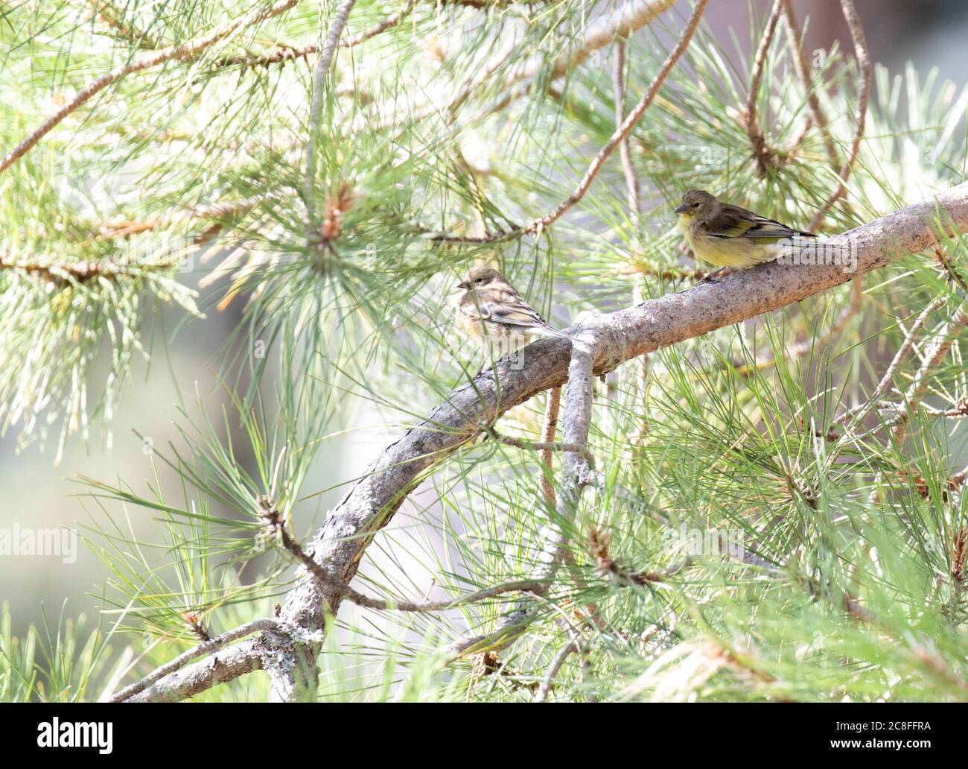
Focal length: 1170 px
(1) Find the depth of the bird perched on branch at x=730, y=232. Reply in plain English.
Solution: The camera sees the bird perched on branch at x=730, y=232 at a depth of 1.028 metres.
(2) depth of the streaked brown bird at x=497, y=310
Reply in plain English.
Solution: The z-distance from the camera to the streaked brown bird at x=497, y=310 is 1.039 metres.
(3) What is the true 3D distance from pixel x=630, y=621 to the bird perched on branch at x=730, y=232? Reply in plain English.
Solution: The actual distance between pixel x=630, y=621 and the bird perched on branch at x=730, y=232 is close to 0.467 metres.
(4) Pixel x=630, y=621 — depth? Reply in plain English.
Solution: Pixel x=630, y=621 sits 0.669 metres from the camera.
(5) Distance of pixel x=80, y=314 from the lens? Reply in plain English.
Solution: Seen from the camera, pixel x=80, y=314 lies at a depth of 1.072 metres.
